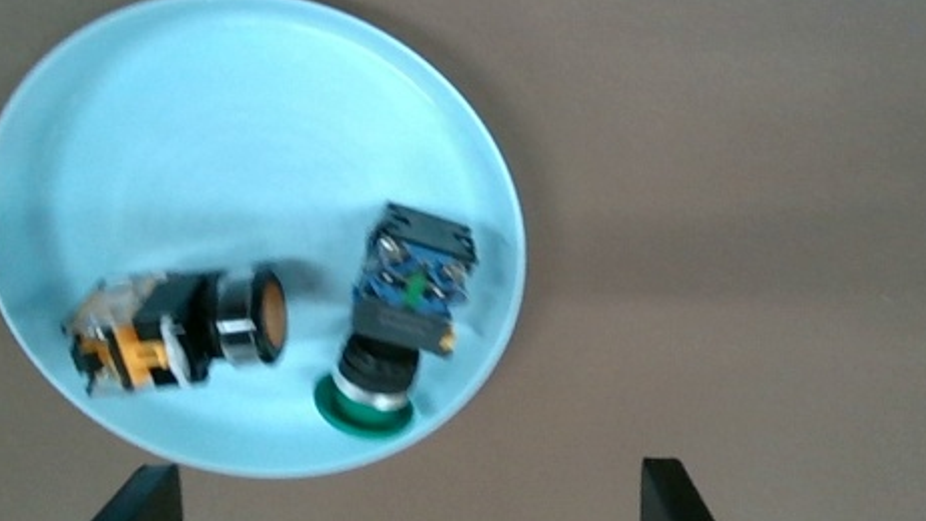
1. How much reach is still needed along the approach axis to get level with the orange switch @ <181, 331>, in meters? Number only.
0.089
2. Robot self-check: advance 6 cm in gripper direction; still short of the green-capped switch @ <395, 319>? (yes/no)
Yes.
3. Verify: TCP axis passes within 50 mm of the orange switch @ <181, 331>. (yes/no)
No.
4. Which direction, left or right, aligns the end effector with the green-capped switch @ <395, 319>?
left
